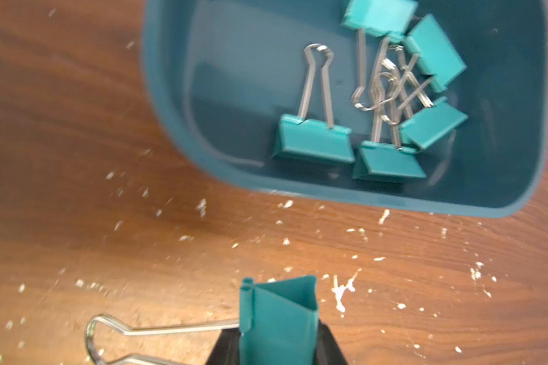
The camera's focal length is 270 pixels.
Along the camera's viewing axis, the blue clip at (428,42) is 8.4in out.
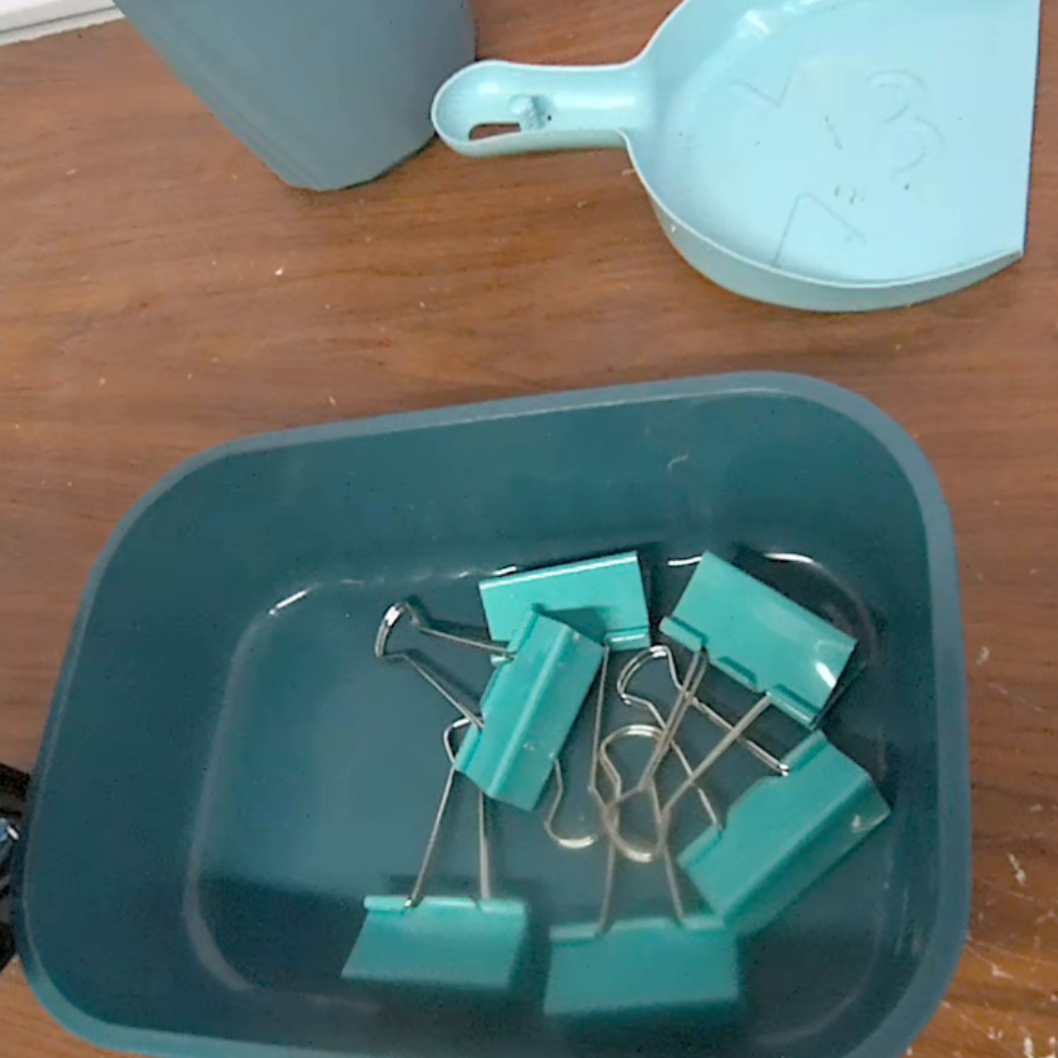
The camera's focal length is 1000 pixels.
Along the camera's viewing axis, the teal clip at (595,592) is 11.9in out.
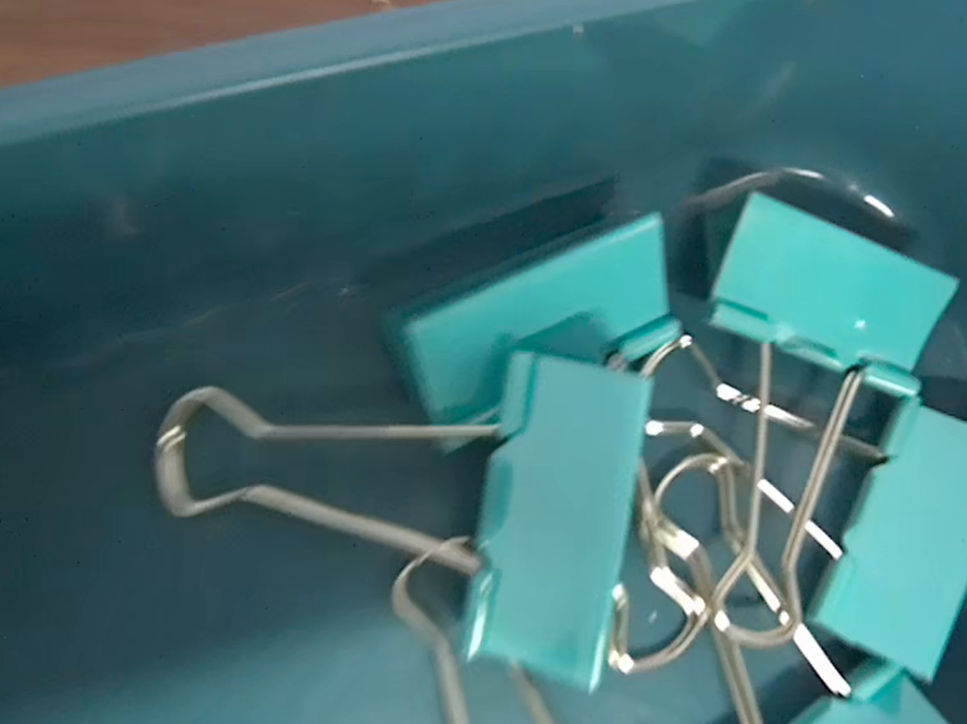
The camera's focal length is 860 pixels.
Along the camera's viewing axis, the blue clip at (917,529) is 7.1in out.
